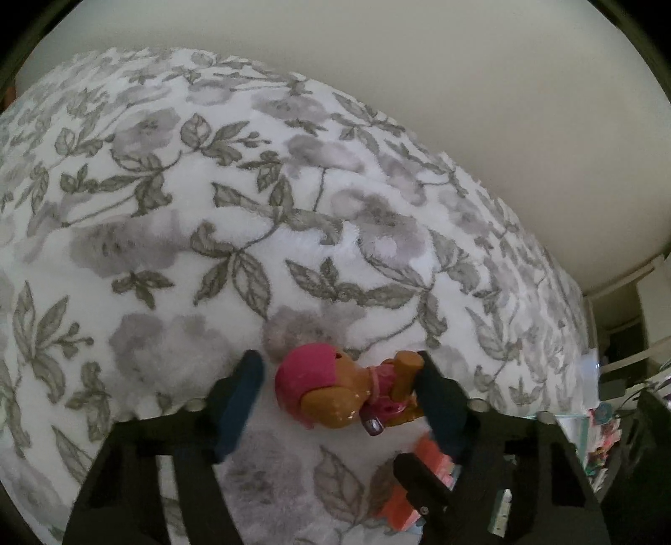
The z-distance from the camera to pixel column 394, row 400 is one hundred seven millimetres.
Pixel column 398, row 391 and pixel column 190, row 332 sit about one hundred one millimetres from each other.
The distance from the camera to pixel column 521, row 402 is one hundred eighty-six millimetres.
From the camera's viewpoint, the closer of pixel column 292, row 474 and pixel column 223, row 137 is pixel column 292, row 474.
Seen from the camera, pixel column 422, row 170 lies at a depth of two hundred thirty-eight millimetres.
